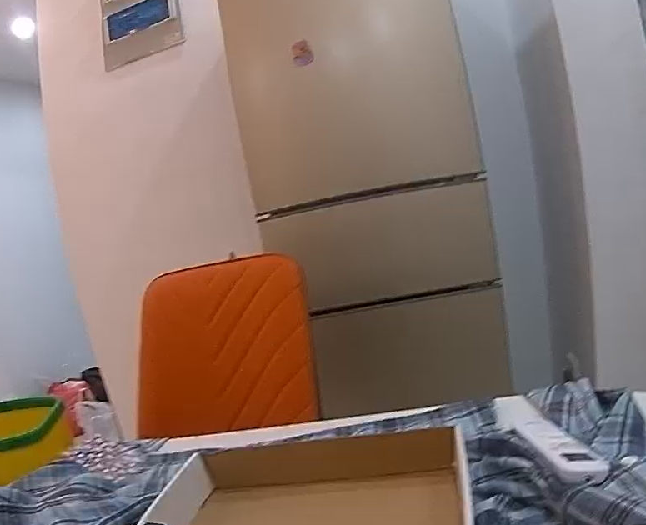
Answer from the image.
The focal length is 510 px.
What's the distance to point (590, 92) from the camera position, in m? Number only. 1.08
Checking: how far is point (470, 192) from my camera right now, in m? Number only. 1.09
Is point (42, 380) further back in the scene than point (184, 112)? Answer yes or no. Yes
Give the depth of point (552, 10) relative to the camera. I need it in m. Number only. 1.09
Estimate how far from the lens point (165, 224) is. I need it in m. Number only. 1.75
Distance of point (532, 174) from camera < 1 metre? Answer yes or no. No
